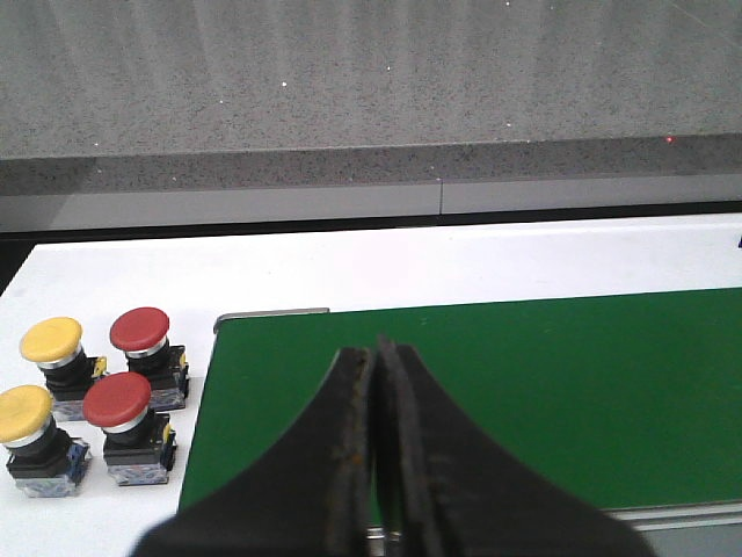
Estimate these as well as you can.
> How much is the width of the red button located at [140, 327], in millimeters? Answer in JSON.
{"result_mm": 37}
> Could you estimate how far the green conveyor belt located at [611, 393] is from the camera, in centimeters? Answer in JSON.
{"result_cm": 33.7}
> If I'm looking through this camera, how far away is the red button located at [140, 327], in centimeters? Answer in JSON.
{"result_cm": 38.1}
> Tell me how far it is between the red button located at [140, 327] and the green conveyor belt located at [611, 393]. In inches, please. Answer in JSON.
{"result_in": 11.8}
